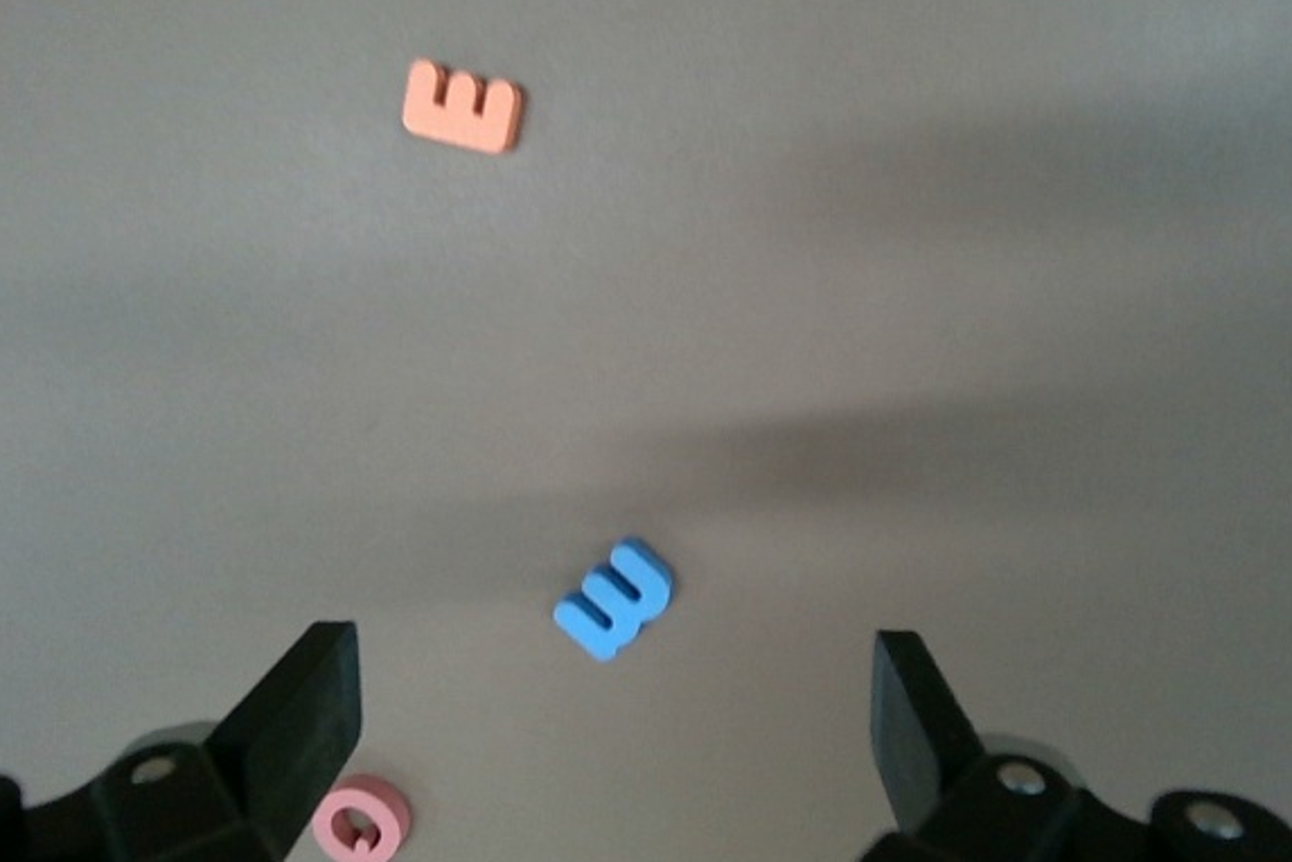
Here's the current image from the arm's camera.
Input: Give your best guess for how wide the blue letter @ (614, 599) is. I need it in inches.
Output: 1.0 inches
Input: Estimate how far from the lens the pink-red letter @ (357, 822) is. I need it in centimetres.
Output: 31.3 centimetres
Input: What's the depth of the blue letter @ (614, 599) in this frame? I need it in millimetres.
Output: 275 millimetres
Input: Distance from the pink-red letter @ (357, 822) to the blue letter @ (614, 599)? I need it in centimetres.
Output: 13.8 centimetres
